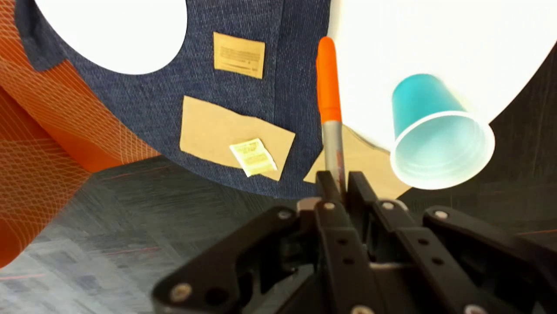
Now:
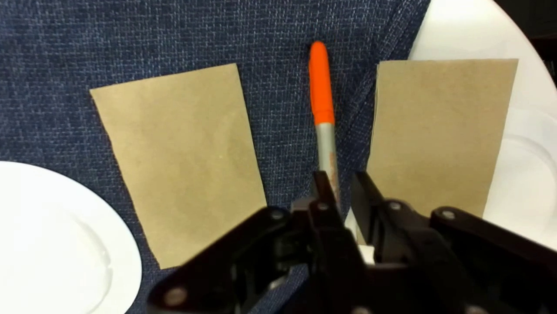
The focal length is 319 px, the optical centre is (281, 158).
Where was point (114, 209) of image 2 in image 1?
out of view
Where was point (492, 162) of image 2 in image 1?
out of view
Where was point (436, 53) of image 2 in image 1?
out of view
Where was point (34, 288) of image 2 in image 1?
[118, 24]
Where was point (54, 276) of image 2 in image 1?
[128, 12]
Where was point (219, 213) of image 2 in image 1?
out of view
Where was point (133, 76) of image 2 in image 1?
out of view
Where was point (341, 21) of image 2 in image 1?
out of view
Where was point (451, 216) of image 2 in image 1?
on the gripper
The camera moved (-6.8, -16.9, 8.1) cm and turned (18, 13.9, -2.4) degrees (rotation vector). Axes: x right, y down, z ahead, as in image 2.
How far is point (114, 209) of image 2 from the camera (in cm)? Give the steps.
Same point in image 1: out of view, so can't triangulate
Estimated depth ~ 26.6 cm
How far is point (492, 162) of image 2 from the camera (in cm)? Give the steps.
Same point in image 1: out of view, so can't triangulate
Estimated depth ~ 25.7 cm
